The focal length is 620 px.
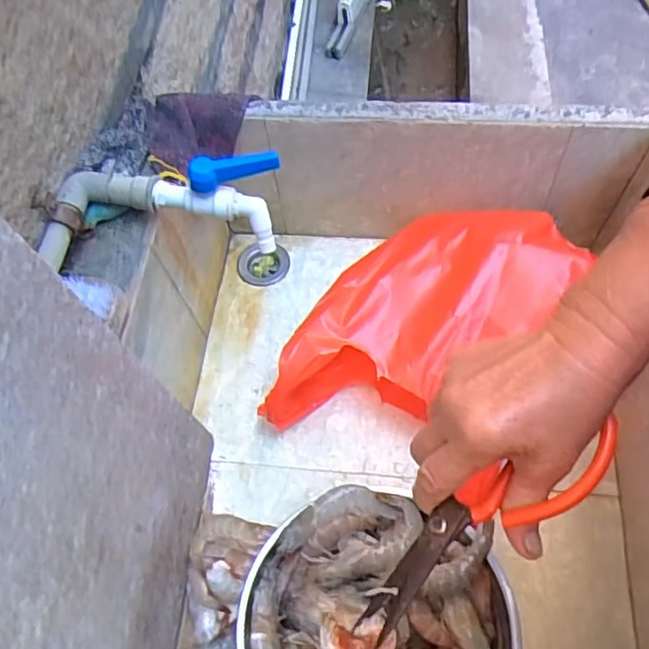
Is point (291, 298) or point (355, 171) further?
point (291, 298)

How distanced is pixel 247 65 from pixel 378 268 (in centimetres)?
87.2

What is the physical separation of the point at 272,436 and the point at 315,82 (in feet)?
4.496

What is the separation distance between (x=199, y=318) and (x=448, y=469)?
0.420 meters

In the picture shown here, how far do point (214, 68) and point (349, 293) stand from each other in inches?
23.27

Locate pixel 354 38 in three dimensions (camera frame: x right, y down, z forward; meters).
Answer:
(0.090, -0.855, 1.844)

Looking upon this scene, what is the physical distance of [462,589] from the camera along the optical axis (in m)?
0.521

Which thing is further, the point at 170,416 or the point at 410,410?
the point at 410,410

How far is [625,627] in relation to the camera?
21.68 inches

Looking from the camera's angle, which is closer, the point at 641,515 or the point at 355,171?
the point at 641,515

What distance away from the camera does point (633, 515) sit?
566mm

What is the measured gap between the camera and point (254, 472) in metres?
0.639

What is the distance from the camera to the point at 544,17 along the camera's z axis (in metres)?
1.955

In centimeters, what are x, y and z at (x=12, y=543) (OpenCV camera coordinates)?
(-17.3, 12.1, 34.2)

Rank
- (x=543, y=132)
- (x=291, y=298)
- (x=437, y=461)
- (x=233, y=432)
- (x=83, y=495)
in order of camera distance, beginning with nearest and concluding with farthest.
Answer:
(x=437, y=461) → (x=83, y=495) → (x=543, y=132) → (x=233, y=432) → (x=291, y=298)

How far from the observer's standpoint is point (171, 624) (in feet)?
1.848

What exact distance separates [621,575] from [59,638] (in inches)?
18.81

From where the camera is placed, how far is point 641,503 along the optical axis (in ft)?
1.821

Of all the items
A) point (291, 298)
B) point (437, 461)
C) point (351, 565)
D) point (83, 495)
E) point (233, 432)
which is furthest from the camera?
point (291, 298)

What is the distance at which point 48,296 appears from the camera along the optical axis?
14.74 inches

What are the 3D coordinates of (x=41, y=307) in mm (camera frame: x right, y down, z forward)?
(-169, -10, 368)

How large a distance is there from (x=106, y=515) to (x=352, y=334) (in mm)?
282

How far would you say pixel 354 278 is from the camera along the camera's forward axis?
0.657 metres
